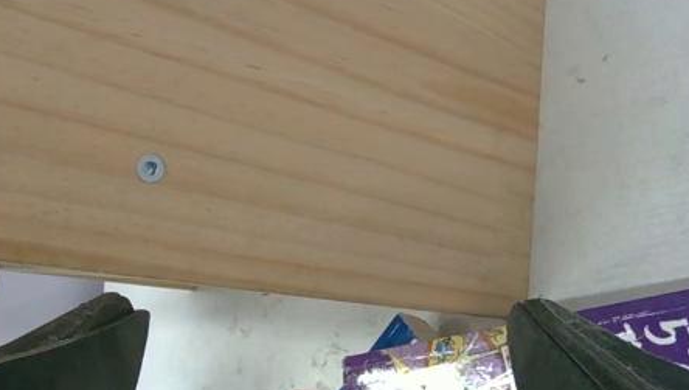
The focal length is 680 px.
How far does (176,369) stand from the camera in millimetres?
655

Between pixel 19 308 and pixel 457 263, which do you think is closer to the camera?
pixel 457 263

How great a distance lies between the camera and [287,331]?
0.513 m

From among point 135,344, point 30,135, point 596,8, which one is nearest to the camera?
point 135,344

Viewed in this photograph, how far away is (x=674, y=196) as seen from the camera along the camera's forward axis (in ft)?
0.974

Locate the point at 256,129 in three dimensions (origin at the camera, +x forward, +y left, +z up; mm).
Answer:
(255, 33, 24)

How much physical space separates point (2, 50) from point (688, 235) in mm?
272

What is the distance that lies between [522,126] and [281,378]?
0.271 m

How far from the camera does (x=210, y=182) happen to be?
0.791 feet

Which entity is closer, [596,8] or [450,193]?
[450,193]

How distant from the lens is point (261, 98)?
10.13 inches

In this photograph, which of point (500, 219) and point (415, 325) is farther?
point (415, 325)

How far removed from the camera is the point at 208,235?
0.239 meters

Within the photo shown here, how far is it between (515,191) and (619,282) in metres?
0.068

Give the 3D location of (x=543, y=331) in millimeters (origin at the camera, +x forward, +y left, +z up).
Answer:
(127, -38, -26)

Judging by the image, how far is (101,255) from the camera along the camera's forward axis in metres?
0.215

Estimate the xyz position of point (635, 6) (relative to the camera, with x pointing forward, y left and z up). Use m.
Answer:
(0.331, -0.141, 0.091)

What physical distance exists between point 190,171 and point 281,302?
0.996 ft

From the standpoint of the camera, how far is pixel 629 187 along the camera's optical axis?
315mm

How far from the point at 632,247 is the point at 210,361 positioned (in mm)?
406

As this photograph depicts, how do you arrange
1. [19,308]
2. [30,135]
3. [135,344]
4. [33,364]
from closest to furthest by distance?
[33,364] → [135,344] → [30,135] → [19,308]

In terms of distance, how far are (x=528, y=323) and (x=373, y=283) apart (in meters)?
0.150

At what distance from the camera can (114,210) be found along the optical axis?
21.9 cm
